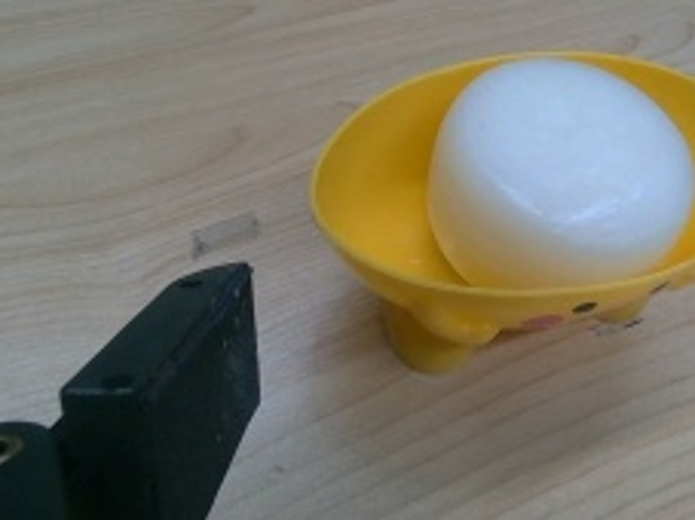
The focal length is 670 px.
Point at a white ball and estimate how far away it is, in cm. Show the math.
Location: (561, 169)
Opposite edges: (433, 172), (693, 172)
Size in pixels = 693 - 433 = 260 px
Real size ≈ 6.3 cm
Depth = focal length · real size / size in pixels = 670 · 6.3 / 260 = 16.2 cm
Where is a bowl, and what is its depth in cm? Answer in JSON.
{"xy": [445, 316], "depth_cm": 15.3}
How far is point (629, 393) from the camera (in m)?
0.199
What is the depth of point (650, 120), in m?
0.166
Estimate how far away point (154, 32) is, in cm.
24.8
